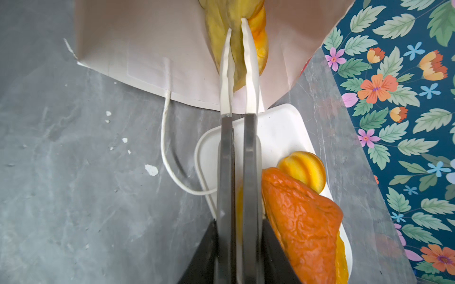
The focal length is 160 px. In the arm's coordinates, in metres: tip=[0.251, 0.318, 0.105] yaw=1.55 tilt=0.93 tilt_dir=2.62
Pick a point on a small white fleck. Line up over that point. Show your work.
Small white fleck: at (152, 170)
Going straight down, the gripper lands at: (188, 212)
Offset right in the image ≈ -0.039 m
Offset up in the image ≈ 0.038 m
Image right, in the arm's axes = (cos(yaw), sin(yaw)) = (cos(1.55), sin(1.55)) = (0.021, 1.000)
Image up, in the arm's axes = (-sin(yaw), cos(yaw)) = (-1.000, 0.021)
Move = offset right · image right + offset up · image up = -0.039 · (0.021, 1.000) + 0.038 · (-1.000, 0.021) = (-0.039, -0.038) m
Goal = tip + move = (0.251, 0.318) + (-0.039, -0.038) = (0.212, 0.280) m
Length of the move = √((-0.039)² + (-0.038)²) = 0.054 m
Lined up already (within 0.02 m)? 0.054 ≥ 0.02, so no
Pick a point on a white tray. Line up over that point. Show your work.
White tray: at (283, 136)
Going straight down, the gripper lands at: (188, 212)
Offset right in the image ≈ 0.154 m
Offset up in the image ≈ 0.104 m
Image right, in the arm's axes = (cos(yaw), sin(yaw)) = (cos(1.55), sin(1.55)) = (0.021, 1.000)
Image up, in the arm's axes = (-sin(yaw), cos(yaw)) = (-1.000, 0.021)
Move = offset right · image right + offset up · image up = 0.154 · (0.021, 1.000) + 0.104 · (-1.000, 0.021) = (-0.101, 0.156) m
Goal = tip + move = (0.251, 0.318) + (-0.101, 0.156) = (0.150, 0.474) m
Length of the move = √((-0.101)² + 0.156²) = 0.186 m
Lined up already (within 0.02 m)? 0.186 ≥ 0.02, so no
